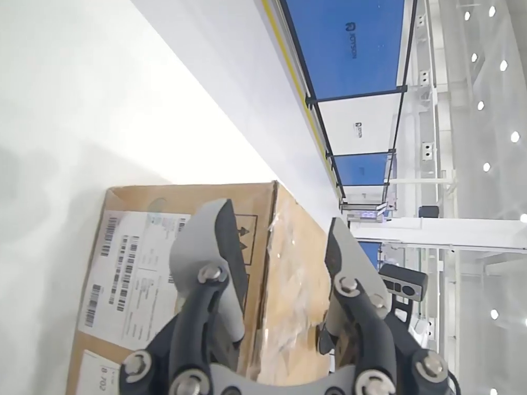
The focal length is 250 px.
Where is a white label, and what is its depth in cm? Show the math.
Location: (130, 298)
Edge pixels: (119, 345), (149, 212)
Size in the image = sqrt((149 - 119)^2 + (345 - 212)^2) = 136 px
Actual size: about 10.0 cm
Distance from the camera = focal length * actual size / size in the image = 250 * 10.0 / 136 = 18.4 cm
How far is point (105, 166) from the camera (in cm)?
21.3
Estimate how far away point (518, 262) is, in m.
4.414
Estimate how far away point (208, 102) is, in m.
0.344
